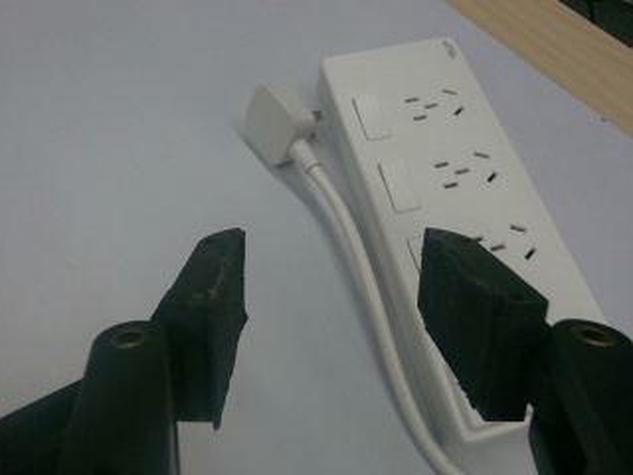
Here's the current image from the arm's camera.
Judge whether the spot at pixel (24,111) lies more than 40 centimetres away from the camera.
No
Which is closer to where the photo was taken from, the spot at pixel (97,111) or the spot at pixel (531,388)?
The spot at pixel (531,388)
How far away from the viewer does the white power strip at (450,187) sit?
22.5 centimetres
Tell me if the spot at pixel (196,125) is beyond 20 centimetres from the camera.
Yes
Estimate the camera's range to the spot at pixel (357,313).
21.9 centimetres
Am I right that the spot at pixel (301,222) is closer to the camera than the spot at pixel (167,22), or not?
Yes
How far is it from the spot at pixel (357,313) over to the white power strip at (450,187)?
8.1 centimetres
